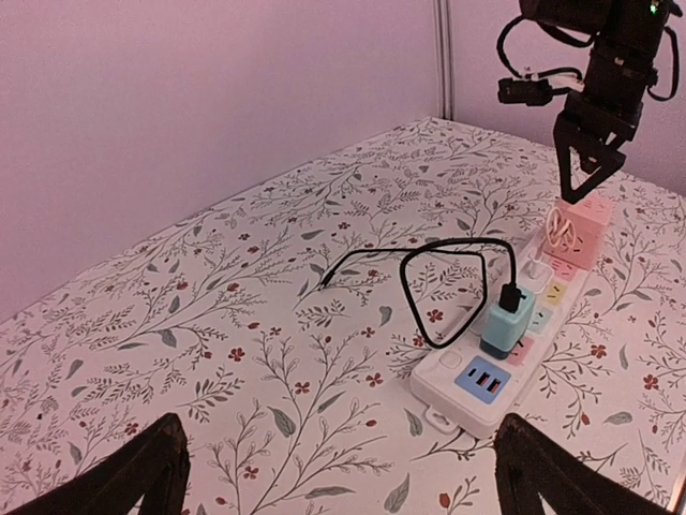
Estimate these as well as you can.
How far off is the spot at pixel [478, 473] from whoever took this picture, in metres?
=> Roughly 0.22 metres.
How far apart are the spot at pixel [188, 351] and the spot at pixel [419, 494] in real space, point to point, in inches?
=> ~10 inches
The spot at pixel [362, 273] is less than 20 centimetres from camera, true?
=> nope
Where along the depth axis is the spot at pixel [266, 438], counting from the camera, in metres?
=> Looks like 0.26 metres.
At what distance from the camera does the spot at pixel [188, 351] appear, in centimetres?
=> Close to 35 centimetres.
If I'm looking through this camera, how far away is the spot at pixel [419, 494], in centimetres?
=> Maybe 21 centimetres.
